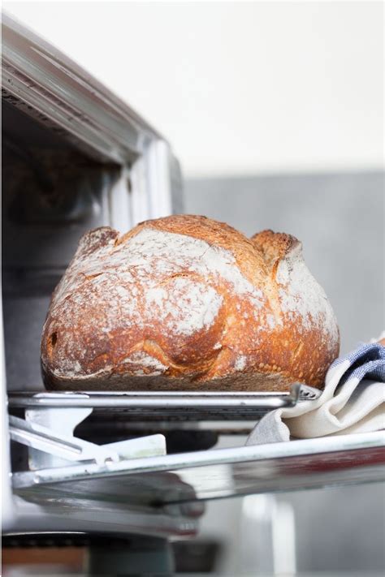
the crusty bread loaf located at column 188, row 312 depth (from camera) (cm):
106.5
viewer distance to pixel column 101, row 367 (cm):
107.1
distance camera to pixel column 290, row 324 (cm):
110.5
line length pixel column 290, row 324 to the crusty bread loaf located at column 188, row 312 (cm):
9.4
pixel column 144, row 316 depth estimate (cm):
106.5
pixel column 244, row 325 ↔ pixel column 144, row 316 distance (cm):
8.3
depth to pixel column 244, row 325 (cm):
108.0
